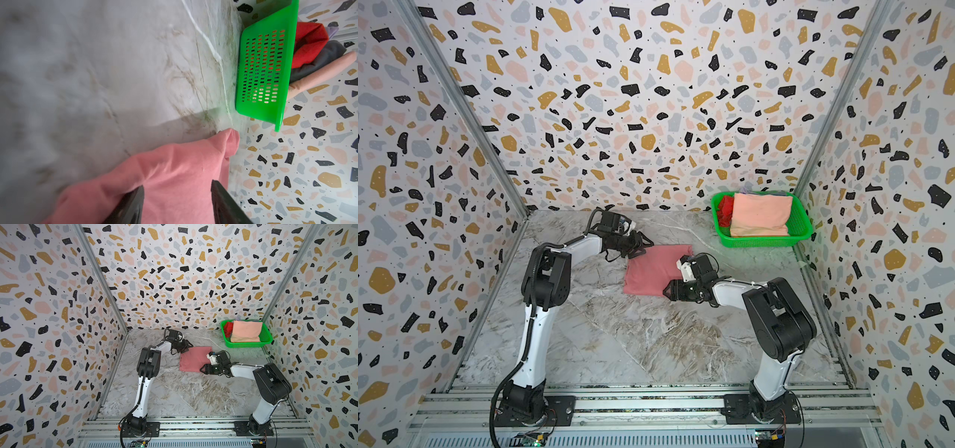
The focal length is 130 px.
the dusty rose-pink t-shirt near (174, 164) distance along gripper axis = 0.9 in.
